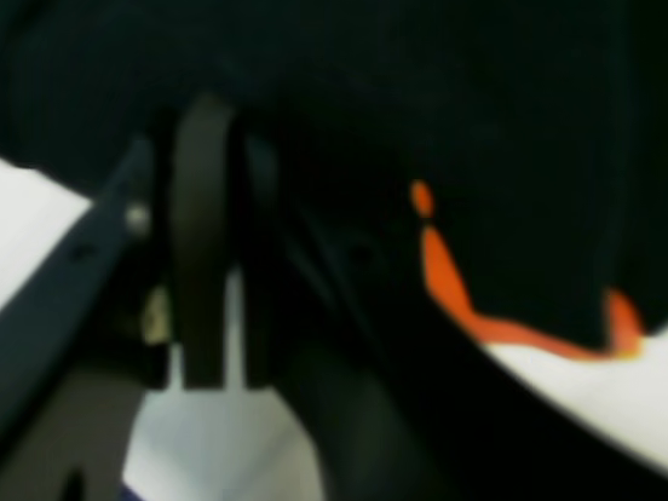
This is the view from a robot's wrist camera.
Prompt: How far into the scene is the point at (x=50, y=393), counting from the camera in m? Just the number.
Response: 0.061

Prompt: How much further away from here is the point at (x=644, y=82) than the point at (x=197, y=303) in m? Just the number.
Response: 0.086

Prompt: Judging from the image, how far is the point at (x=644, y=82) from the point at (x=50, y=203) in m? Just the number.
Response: 0.202

